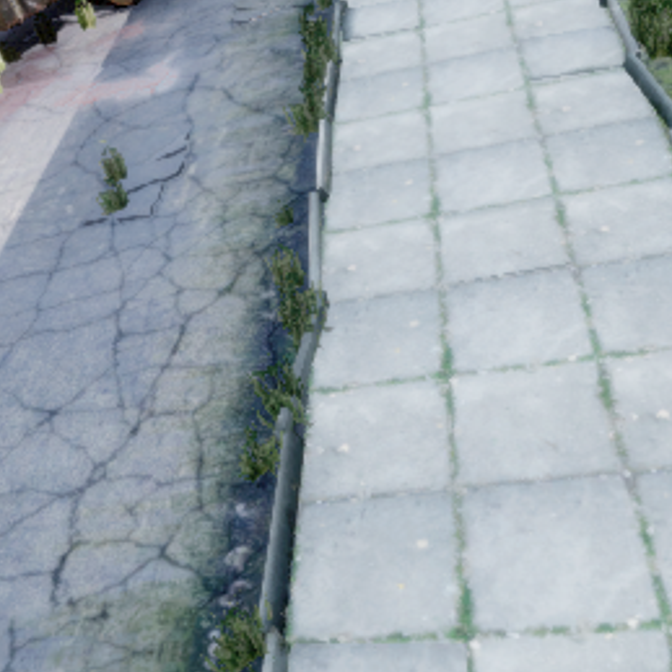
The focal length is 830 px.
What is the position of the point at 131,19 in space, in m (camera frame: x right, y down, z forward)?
(-3.16, -4.77, 13.10)

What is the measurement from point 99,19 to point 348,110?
628 centimetres

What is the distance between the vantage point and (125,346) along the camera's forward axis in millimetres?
6881

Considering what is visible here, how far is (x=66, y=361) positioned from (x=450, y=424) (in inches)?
132

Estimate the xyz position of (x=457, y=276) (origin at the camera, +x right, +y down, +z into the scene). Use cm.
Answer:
(94, -44, 663)

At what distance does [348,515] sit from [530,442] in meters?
1.23

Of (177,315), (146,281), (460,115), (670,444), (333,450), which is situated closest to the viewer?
(670,444)

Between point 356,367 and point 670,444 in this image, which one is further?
point 356,367

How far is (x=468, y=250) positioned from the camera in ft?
22.5

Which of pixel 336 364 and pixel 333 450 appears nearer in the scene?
pixel 333 450

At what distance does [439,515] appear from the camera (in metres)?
4.95

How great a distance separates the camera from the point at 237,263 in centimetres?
745

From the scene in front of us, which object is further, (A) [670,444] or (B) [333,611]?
(A) [670,444]

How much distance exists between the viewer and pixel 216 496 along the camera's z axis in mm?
5415

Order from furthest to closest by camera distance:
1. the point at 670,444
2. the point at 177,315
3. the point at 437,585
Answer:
the point at 177,315 > the point at 670,444 > the point at 437,585

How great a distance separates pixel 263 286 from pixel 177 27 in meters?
6.80

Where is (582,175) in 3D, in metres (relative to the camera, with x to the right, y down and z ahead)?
(2.08, -1.33, 7.33)

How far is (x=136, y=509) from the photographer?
5472 mm

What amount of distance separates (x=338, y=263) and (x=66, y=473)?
2828mm

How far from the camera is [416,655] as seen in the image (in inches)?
168

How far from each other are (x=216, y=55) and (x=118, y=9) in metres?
3.23

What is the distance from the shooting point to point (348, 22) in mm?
10877

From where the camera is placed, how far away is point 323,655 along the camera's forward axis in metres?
4.34
